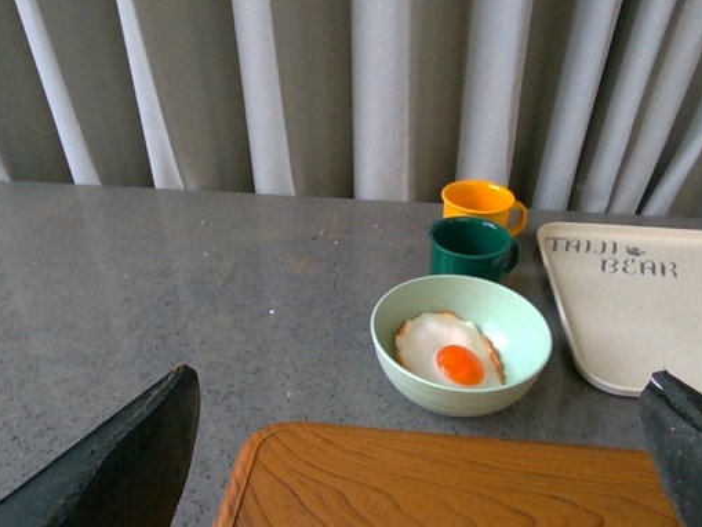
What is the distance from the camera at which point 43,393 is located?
41.9cm

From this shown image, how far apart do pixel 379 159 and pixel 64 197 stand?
0.409m

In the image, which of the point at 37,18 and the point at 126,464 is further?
the point at 37,18

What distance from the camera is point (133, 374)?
0.435 meters

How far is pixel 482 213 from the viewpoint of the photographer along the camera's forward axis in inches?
20.95

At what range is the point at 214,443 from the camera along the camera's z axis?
0.375 m

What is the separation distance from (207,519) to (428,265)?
330 mm

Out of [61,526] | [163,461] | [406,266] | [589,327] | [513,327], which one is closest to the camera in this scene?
[61,526]

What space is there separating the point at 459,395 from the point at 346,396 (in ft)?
0.335

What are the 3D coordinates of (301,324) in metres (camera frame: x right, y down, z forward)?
(-0.043, 0.054, 0.487)

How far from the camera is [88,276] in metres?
0.557

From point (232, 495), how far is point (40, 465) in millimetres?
137

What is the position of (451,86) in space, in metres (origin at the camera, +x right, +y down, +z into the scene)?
(0.117, -0.205, 0.634)

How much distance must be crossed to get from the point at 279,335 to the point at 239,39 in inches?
13.23

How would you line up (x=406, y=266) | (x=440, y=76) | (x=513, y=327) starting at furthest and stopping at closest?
(x=440, y=76)
(x=406, y=266)
(x=513, y=327)

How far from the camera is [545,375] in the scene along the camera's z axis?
434 millimetres

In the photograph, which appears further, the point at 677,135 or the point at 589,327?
the point at 677,135

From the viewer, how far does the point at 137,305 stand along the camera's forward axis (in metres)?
0.514

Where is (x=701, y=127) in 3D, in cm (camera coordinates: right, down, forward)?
(40.0, -15.5, 61.3)

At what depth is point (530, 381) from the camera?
0.356 meters

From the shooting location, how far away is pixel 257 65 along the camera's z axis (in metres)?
0.609

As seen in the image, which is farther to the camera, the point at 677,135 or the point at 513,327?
the point at 677,135

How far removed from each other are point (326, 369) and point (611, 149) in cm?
43.7
